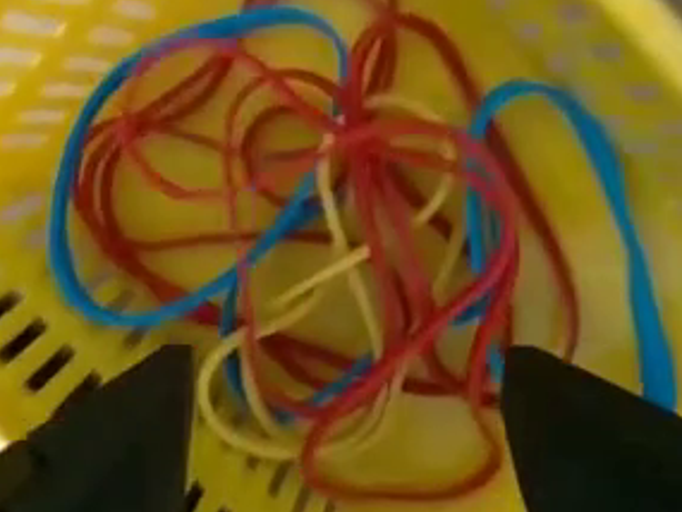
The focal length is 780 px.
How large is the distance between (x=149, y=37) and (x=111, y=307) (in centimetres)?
5.4

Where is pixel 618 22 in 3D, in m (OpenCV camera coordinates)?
(0.031, -0.027, 0.091)

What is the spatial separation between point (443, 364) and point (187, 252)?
0.190 ft

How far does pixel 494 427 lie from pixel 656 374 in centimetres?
3.3

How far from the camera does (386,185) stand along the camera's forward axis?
140mm

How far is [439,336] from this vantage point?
0.160 metres

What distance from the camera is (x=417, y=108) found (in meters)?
0.142

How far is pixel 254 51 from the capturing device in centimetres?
14.9

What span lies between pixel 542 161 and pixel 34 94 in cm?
9.4

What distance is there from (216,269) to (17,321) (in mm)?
43

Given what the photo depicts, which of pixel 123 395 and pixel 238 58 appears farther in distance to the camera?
pixel 238 58

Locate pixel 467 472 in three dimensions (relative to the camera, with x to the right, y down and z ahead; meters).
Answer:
(0.027, 0.047, 0.172)

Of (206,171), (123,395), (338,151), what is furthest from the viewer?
(206,171)

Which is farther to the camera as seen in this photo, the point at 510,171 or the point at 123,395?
the point at 510,171

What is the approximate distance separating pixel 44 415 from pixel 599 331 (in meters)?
0.105

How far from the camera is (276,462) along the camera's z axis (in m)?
0.164

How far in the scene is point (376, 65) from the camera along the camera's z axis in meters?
0.146

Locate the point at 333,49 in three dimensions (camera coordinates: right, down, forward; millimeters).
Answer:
(-2, -39, 147)

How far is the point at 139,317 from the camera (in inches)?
5.81

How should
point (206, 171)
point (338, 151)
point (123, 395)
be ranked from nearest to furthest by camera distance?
point (123, 395)
point (338, 151)
point (206, 171)

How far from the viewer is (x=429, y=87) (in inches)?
5.83

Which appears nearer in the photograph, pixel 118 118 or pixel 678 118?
pixel 678 118

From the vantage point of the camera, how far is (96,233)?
0.519 feet
